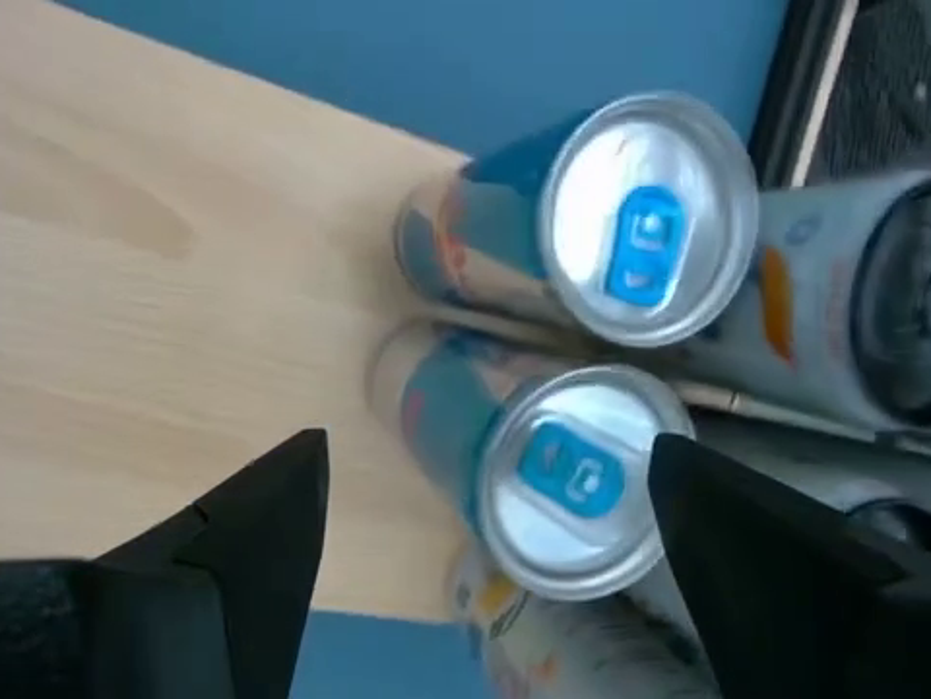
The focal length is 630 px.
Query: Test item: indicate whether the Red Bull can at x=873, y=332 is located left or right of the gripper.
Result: Right.
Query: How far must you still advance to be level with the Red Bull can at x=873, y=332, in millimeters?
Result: 26 mm.
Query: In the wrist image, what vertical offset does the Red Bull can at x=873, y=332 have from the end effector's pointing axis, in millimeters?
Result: Up: 14 mm.
